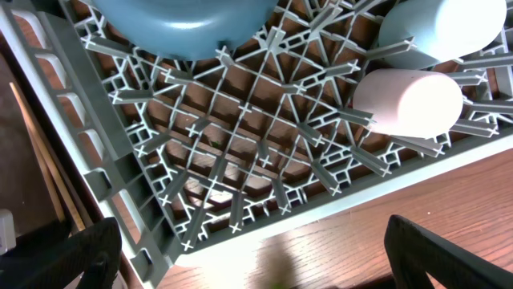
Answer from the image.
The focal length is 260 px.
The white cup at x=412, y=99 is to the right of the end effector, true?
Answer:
Yes
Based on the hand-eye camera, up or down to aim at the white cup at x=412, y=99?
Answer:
Up
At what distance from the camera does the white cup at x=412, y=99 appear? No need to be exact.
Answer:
9 in
